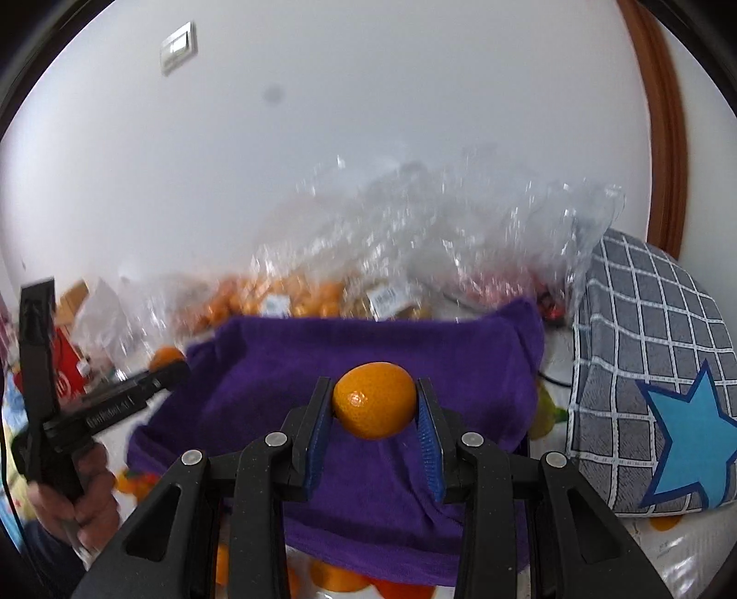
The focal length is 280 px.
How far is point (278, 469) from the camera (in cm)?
6.7
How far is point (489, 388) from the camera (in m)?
0.222
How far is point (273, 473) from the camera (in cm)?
6.4
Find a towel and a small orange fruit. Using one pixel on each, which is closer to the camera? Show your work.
Towel: at (372, 519), depth ≈ 15.1 cm
Small orange fruit: at (374, 398), depth ≈ 10.3 cm
Comparison: 10.3 < 15.1
Closer: small orange fruit
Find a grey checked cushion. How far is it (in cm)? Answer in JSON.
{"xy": [617, 333], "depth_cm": 18.6}
